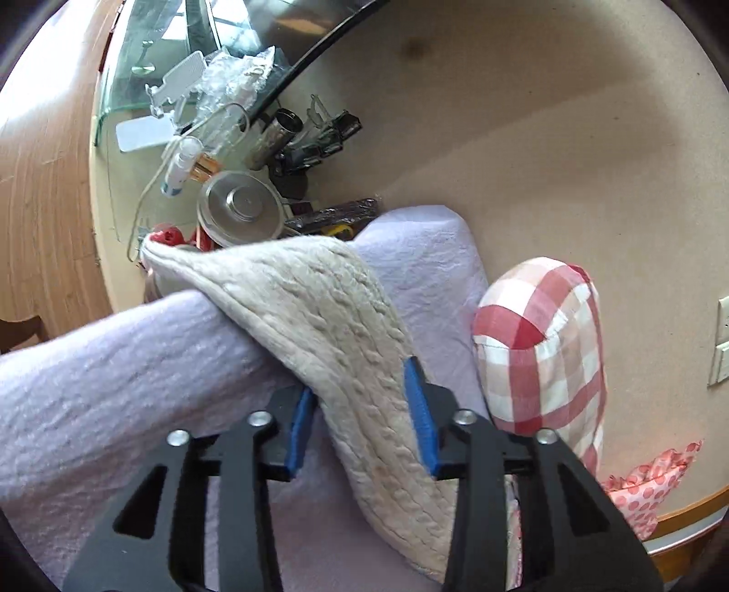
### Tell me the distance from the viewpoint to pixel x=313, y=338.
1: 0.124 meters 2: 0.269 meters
1

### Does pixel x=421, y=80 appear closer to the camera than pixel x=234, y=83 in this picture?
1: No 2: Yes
1

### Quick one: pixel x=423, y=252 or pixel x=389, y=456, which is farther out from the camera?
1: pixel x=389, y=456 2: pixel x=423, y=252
2

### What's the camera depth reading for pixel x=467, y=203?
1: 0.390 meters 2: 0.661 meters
1

